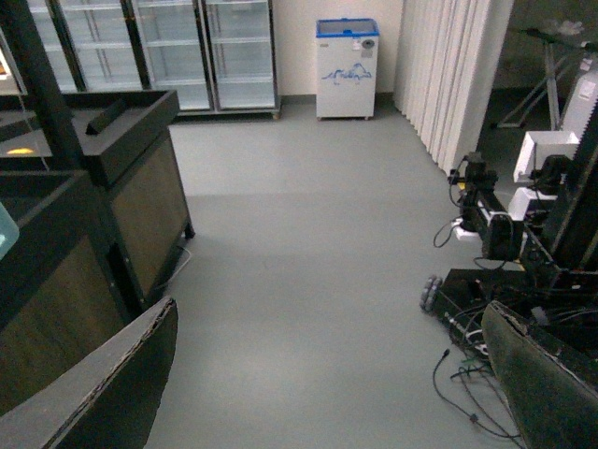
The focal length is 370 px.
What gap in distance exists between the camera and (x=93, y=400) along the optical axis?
0.216 feet

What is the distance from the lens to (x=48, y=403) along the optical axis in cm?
6.4

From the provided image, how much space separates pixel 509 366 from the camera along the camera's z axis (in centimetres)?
8.9

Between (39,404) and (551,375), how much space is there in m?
0.098

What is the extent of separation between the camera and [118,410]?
74 mm

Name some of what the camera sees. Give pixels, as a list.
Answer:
- small white freezer [346, 65]

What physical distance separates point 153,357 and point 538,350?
85 mm

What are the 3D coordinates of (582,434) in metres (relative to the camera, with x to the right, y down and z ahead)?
(0.054, 0.039, 0.070)

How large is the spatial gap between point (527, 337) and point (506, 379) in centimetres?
1.4

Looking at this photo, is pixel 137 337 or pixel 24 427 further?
pixel 137 337

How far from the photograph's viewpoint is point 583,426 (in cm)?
7.0

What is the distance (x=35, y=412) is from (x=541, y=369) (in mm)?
98

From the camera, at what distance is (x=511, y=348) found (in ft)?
0.288

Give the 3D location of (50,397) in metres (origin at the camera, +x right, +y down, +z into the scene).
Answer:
(-0.044, 0.030, 0.065)

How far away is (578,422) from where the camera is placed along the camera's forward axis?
0.231 feet

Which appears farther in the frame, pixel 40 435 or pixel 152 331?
pixel 152 331

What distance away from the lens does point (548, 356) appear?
0.253 ft
